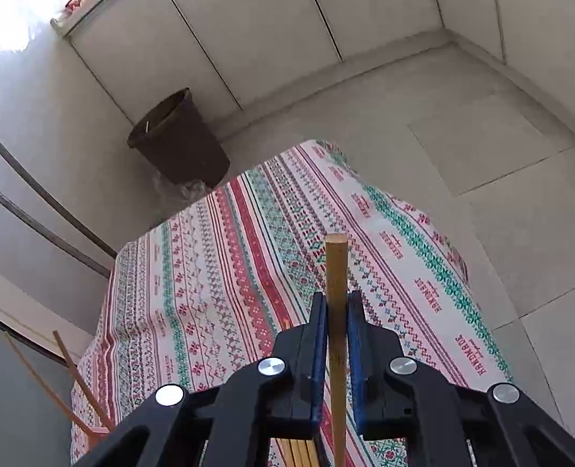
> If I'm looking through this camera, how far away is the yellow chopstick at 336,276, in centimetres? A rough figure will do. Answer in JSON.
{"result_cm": 11}
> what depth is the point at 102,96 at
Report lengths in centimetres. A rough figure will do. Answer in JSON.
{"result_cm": 99}
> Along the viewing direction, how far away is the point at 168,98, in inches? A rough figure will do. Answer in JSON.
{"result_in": 40}
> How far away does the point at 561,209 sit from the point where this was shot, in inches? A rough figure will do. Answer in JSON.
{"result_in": 19}
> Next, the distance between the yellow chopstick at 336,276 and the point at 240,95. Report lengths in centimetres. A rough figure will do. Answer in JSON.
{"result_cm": 113}
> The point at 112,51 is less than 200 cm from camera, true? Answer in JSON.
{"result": true}
